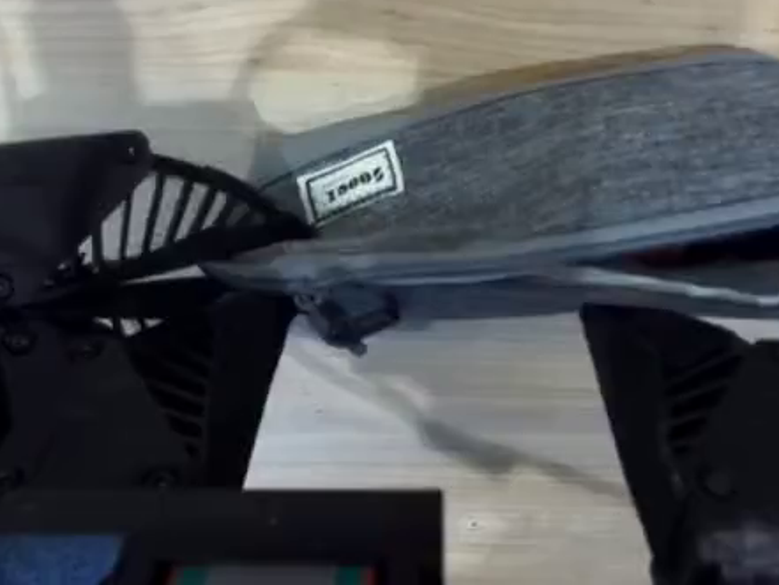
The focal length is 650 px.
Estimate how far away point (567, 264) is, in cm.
17.8
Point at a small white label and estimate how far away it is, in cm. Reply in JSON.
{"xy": [347, 186], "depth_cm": 22.3}
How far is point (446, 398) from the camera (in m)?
0.30
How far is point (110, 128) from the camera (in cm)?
26.0
